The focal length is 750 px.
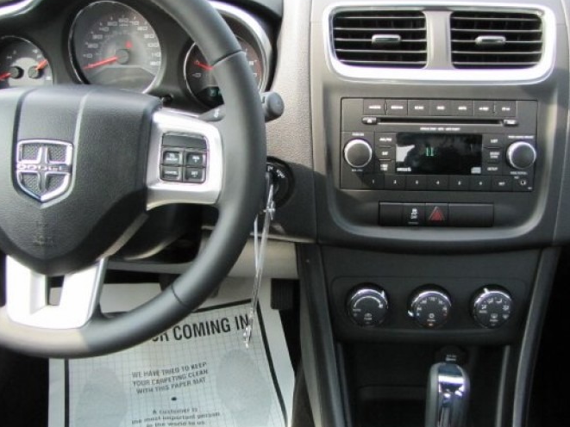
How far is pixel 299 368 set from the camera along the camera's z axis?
172cm

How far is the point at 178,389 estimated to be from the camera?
1.68 metres

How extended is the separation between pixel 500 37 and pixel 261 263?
0.51 meters

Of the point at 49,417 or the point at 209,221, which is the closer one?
the point at 209,221

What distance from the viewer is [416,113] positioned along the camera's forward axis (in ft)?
3.89

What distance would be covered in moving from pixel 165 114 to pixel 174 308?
24 cm

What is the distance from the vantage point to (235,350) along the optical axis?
174 centimetres

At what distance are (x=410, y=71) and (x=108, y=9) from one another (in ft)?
1.62

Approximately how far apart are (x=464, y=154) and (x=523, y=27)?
8.6 inches

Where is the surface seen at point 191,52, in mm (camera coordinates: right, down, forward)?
(-151, -260, 1211)

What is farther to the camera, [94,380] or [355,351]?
[94,380]

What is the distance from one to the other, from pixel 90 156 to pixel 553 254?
806 millimetres

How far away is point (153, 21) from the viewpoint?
1.18 metres

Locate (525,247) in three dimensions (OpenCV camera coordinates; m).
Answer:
(0.40, 0.06, 1.29)

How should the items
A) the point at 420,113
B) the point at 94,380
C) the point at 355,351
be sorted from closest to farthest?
the point at 420,113
the point at 355,351
the point at 94,380

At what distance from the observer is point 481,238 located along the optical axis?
126 cm

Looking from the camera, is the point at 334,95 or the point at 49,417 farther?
the point at 49,417

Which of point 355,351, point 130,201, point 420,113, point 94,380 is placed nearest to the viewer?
point 130,201

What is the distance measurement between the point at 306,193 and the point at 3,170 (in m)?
0.50

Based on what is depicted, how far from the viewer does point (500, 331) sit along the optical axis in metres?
1.34

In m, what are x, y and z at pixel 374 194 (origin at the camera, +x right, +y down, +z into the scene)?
(0.14, -0.03, 1.23)

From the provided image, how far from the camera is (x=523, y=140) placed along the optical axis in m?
1.20

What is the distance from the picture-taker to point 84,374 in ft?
5.61
